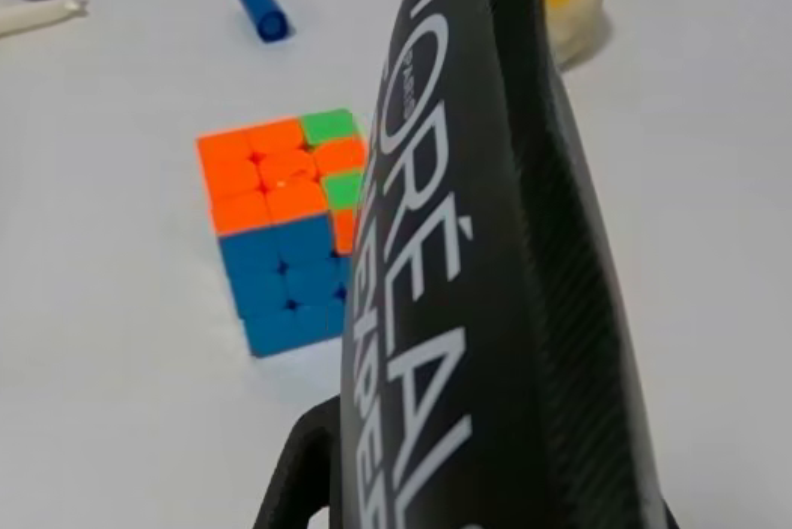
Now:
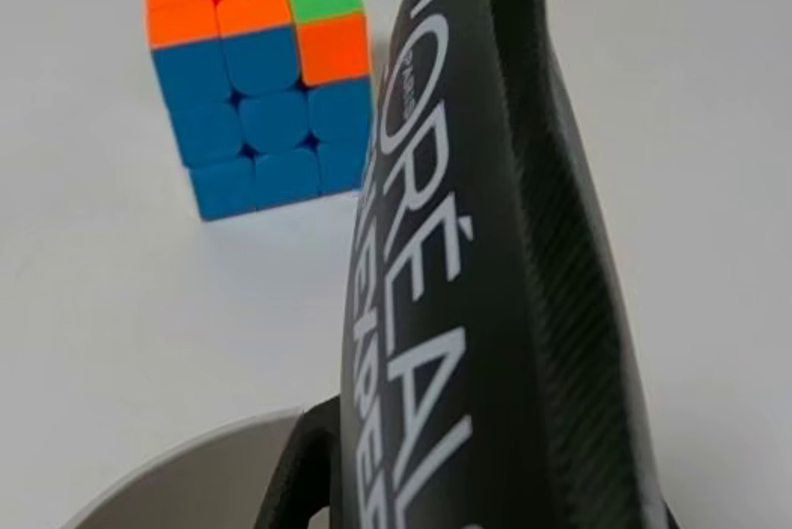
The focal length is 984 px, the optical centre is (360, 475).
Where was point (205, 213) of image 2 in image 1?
[255, 352]
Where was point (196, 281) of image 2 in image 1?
[252, 411]
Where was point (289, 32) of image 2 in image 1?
[326, 216]
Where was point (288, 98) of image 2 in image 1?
[324, 264]
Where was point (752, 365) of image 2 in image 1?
[708, 469]
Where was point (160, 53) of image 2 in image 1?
[222, 239]
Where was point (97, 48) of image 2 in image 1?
[144, 201]
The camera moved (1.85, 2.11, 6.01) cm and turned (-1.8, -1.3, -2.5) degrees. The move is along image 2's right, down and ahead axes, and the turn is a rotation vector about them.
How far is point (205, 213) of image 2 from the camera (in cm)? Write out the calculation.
In image 1: (255, 352)
Lens distortion: small
Corrected for the turn = (255, 352) rotated by (1.8, 1.3, 2.5) degrees = (283, 317)
Disparity in y = 317 − 213 = 104 px
Pixels from centre = 317 − 475 = -158 px
Depth = (focal length × move down − pixels from centre × move ahead) / disparity = (984 × 2.11 − (-158) × 6.01) / 104 = (2076.24 − (-949.58)) / 104 = 3025.82 / 104 = 29.1 cm
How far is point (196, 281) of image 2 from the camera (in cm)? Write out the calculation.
In image 1: (252, 411)
Lens distortion: small
Corrected for the turn = (252, 411) rotated by (1.8, 1.3, 2.5) degrees = (278, 376)
Disparity in y = 376 − 281 = 95 px
Pixels from centre = 376 − 475 = -99 px
Depth = (focal length × move down − pixels from centre × move ahead) / disparity = (984 × 2.11 − (-99) × 6.01) / 95 = (2076.24 − (-594.99)) / 95 = 2671.23 / 95 = 28.1 cm
